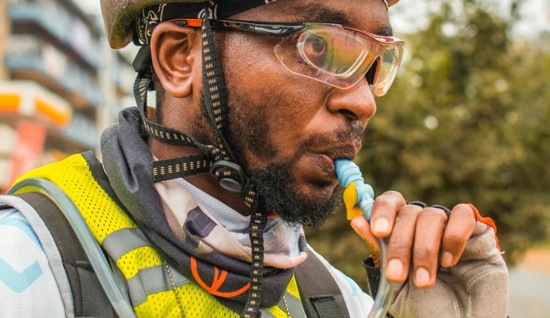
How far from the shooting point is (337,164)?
197 cm

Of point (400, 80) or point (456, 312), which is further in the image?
point (400, 80)

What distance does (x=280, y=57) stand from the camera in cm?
200

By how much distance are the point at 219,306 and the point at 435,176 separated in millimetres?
4573

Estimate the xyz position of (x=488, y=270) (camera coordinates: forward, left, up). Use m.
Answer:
(1.81, -0.59, -0.31)

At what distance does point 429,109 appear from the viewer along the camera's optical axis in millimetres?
6455

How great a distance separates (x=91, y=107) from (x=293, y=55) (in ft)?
168

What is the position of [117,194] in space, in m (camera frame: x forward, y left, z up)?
(1.97, 0.47, -0.11)

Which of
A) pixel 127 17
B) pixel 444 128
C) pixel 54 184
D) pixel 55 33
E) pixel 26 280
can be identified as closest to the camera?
pixel 26 280

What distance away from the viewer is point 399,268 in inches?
61.7

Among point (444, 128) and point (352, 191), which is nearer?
point (352, 191)

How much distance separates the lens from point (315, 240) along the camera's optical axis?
6.68 meters

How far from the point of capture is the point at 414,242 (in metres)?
1.62

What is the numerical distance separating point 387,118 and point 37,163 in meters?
9.96

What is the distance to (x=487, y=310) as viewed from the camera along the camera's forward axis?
1.81 metres

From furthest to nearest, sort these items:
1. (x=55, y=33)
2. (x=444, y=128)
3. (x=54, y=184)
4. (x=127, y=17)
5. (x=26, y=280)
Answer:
(x=55, y=33) → (x=444, y=128) → (x=127, y=17) → (x=54, y=184) → (x=26, y=280)

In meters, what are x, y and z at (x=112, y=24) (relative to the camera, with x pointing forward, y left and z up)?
(2.38, 0.58, 0.48)

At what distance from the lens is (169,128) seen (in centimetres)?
209

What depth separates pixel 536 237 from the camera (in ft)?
26.6

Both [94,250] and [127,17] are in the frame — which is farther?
[127,17]

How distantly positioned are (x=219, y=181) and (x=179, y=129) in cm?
27

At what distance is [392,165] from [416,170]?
0.35 m

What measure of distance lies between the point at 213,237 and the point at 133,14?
88cm
